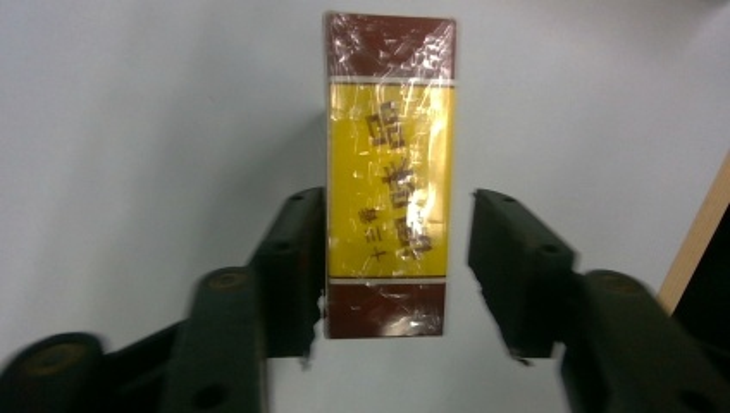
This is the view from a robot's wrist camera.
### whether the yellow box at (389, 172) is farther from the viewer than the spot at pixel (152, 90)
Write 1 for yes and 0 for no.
0

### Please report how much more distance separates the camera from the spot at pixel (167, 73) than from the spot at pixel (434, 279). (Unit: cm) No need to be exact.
Approximately 8 cm

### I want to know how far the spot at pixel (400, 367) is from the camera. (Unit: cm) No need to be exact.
Approximately 20 cm

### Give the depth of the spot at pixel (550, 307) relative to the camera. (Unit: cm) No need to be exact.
Approximately 7 cm

